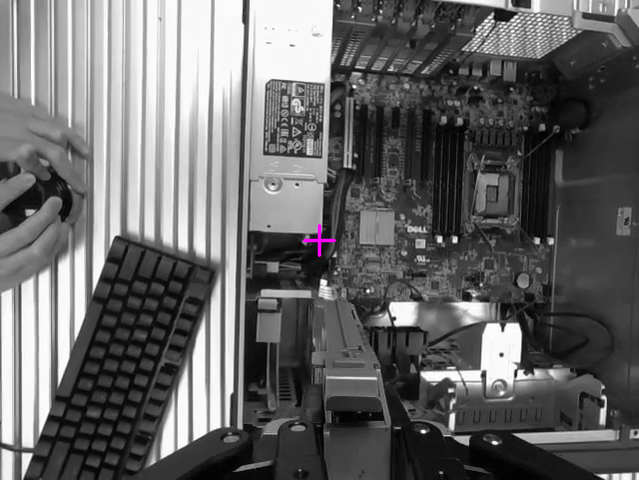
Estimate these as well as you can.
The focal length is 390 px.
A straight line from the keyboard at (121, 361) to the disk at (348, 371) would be 0.424 m long.
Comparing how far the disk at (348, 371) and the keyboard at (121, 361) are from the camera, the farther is the keyboard.
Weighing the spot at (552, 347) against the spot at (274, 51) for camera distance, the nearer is the spot at (274, 51).
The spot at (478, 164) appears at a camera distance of 0.509 m.
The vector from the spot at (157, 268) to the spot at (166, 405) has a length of 0.164 m.
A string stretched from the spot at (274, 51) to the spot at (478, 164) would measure 0.310 m.
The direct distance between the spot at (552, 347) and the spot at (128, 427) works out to 0.546 m.
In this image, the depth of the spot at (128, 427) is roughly 0.451 m.
